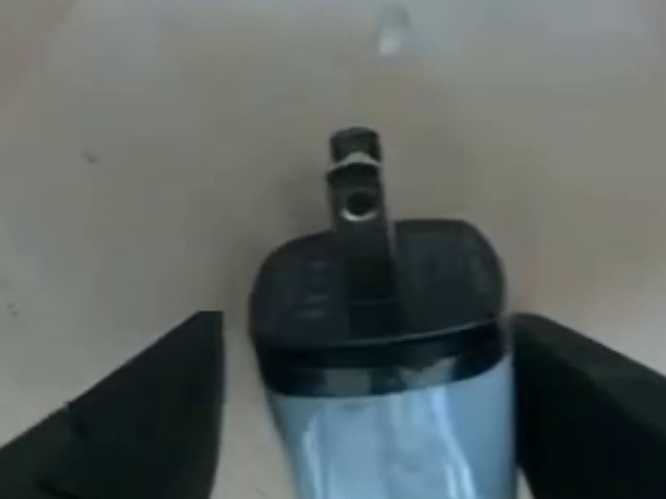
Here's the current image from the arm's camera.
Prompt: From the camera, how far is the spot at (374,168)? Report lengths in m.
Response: The depth is 0.095 m.

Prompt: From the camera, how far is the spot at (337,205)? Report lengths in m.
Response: The depth is 0.094 m.

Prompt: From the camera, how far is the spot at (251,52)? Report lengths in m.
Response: The depth is 0.098 m.

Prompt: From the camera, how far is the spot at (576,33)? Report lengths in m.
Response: The depth is 0.094 m.

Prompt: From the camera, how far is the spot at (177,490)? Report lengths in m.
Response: The depth is 0.079 m.

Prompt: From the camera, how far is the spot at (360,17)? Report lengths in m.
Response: The depth is 0.096 m.

